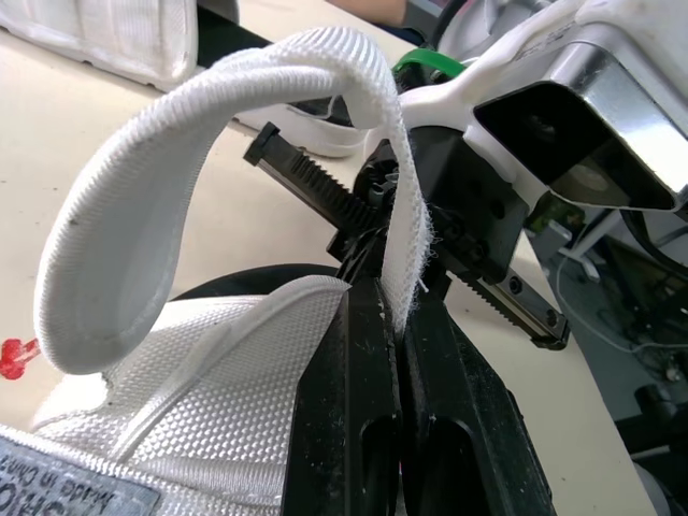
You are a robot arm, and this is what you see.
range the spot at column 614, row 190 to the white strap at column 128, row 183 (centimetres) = 9.5
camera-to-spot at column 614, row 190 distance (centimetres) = 9.2
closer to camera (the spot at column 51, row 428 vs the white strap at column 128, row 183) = white strap at column 128, row 183
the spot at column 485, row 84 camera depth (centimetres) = 11.8
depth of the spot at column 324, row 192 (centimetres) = 14.0
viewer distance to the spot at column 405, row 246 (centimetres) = 8.2
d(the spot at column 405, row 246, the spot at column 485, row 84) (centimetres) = 6.5
